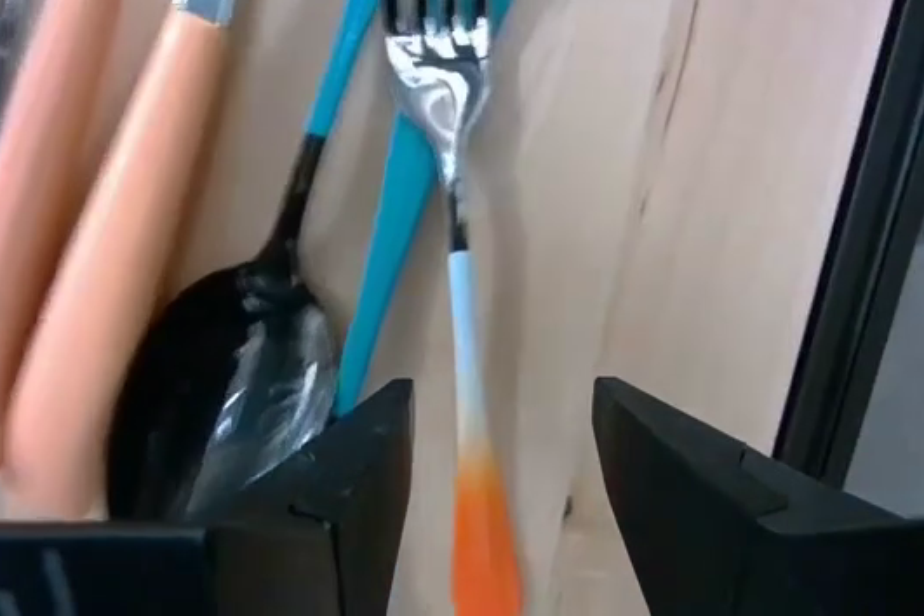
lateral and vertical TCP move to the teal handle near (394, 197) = Left by 24 mm, up by 35 mm.
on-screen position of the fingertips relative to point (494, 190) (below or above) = Below.
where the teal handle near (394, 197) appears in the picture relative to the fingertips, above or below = Above.
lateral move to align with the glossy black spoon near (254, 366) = Left by 56 mm.
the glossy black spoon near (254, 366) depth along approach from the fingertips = 18 mm.
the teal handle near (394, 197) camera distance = 126 mm.
